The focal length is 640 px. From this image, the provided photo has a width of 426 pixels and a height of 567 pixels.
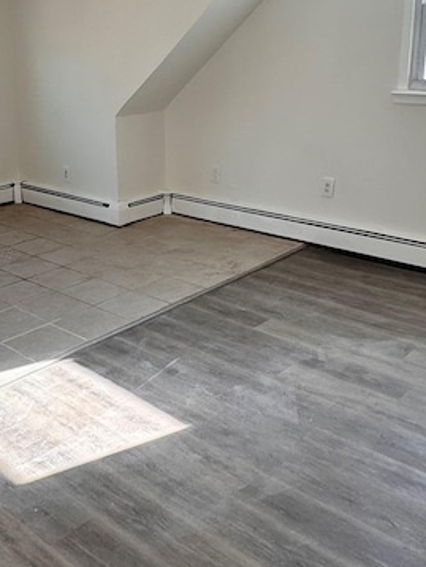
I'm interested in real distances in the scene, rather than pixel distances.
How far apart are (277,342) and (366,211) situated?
1.50 m

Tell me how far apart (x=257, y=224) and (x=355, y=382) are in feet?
6.88

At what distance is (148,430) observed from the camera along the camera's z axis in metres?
2.53

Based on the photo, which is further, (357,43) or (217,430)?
(357,43)

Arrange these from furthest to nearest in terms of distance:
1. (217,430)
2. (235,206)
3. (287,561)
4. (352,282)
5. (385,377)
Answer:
(235,206) > (352,282) > (385,377) > (217,430) > (287,561)

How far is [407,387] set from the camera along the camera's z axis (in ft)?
9.72

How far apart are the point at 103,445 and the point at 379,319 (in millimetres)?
1754

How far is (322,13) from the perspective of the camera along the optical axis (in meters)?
4.11

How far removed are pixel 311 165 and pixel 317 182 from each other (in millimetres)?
126

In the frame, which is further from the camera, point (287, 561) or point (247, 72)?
point (247, 72)

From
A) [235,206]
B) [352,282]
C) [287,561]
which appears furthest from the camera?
[235,206]

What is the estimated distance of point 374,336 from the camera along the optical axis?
133 inches

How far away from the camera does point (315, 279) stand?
4.07m

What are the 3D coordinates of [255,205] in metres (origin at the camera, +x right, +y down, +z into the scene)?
(0.29, -0.60, 4.85)

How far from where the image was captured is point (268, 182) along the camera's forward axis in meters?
4.73

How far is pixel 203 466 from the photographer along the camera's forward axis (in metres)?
2.36

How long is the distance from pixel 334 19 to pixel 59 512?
3365 millimetres

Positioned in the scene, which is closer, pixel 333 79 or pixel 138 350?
pixel 138 350

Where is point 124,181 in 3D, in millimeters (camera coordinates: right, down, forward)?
(-694, -799, 4853)

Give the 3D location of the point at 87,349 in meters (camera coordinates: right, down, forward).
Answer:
(-0.62, 0.31, 3.10)

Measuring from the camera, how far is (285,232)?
4749 millimetres

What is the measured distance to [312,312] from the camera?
3.61m

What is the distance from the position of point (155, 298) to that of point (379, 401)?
136 centimetres
